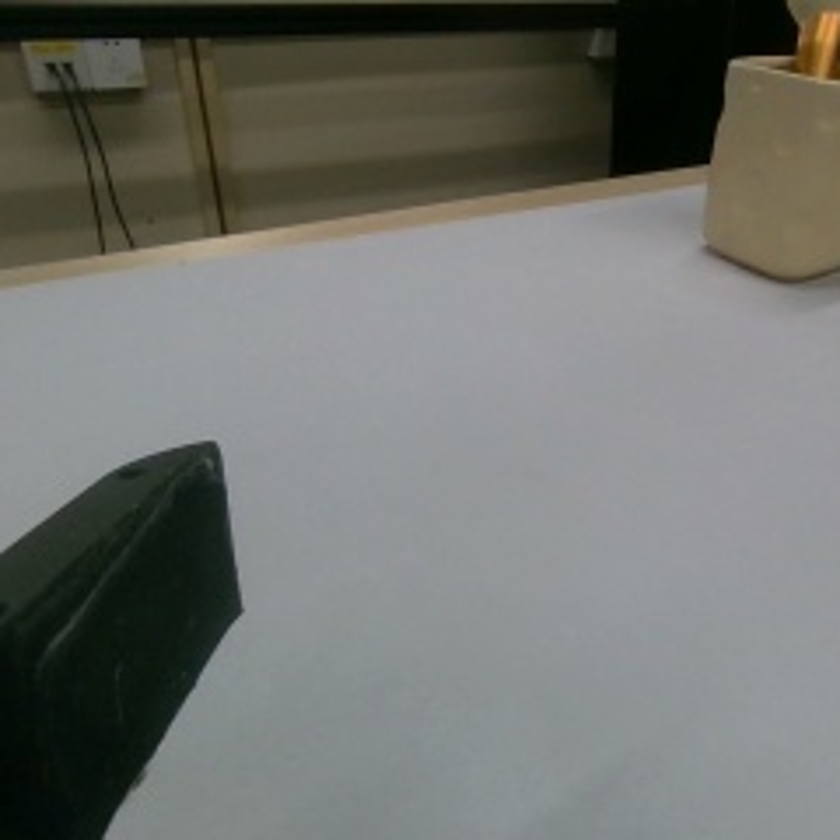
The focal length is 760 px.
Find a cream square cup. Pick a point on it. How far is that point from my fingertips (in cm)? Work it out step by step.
Where the fingertips would meet: at (576, 470), depth ≈ 11.4 cm
Cream square cup: at (813, 131), depth ≈ 38.6 cm
Ahead = object depth - fingertip depth = 38.6 - 11.4 = 27.2 cm
Right of the fingertips ≈ 14.5 cm
Down from the fingertips ≈ -15.5 cm
Total distance = √(ahead² + right² + down²) = √(27.2² + 14.5² + (-15.5)²) = 34.5 cm
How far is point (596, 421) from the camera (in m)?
0.304
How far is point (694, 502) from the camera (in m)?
0.264
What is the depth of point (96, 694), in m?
0.064
